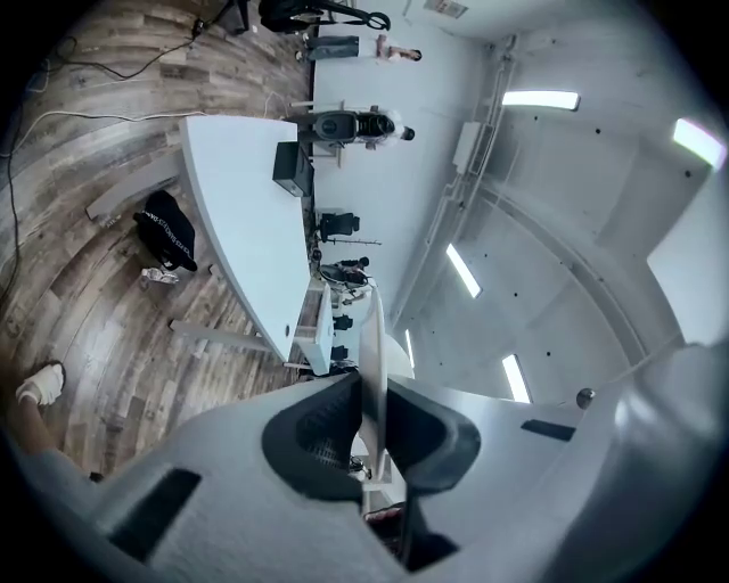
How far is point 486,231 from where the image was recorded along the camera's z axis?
2.85m

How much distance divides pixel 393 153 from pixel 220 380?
4124 mm

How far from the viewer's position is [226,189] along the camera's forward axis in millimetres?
274

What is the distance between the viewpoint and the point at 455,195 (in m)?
2.82

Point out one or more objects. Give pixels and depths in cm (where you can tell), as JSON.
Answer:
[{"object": "plate", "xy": [371, 330]}, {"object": "table", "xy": [245, 228], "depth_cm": 37.5}, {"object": "dark bag", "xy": [165, 233]}]

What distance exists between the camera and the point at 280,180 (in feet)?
1.53

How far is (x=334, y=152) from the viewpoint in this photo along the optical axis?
8.979ft

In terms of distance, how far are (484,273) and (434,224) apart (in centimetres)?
143.6

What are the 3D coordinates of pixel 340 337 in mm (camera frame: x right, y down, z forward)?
(-835, 1590, 5523)

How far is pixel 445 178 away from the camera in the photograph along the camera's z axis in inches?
120.09

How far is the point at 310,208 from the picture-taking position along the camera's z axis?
11.212ft

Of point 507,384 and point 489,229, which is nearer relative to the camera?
point 507,384

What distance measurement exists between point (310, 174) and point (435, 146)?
3.38m

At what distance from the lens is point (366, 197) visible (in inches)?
135.35

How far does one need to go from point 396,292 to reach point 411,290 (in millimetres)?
868

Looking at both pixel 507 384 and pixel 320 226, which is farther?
pixel 320 226

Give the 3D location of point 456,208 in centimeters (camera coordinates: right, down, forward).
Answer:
(190.8, -169.9, 317.5)

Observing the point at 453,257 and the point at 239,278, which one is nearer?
the point at 239,278
